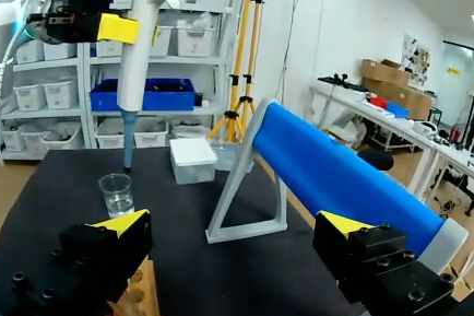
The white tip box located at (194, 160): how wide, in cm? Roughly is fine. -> Best guess: 11 centimetres.
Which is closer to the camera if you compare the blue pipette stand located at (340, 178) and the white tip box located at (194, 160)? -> It's the blue pipette stand.
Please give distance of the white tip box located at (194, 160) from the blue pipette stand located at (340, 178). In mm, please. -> Best guess: 419 millimetres.
